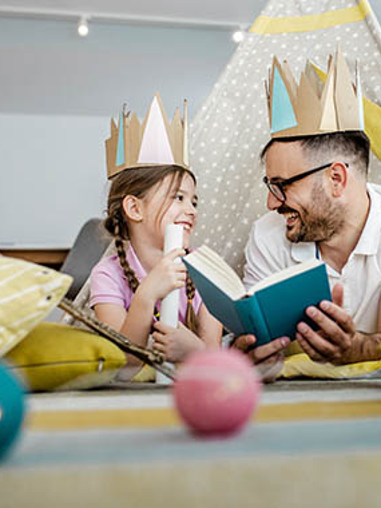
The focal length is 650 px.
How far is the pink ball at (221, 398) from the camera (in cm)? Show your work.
Edge pixels: (172, 392), (260, 392)
Real size ~ 6.0 cm
Size in the image = 260 - 172 = 88 px
Distance = focal length * real size / size in the image = 650 * 6.0 / 88 = 44.3 cm
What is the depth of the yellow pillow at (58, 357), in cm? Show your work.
Edge pixels: (4, 356), (126, 357)
Real size ~ 17.8 cm
Size in the image = sqrt((126 - 4)**2 + (357 - 356)**2) = 122 px
Distance = focal length * real size / size in the image = 650 * 17.8 / 122 = 94.8 cm
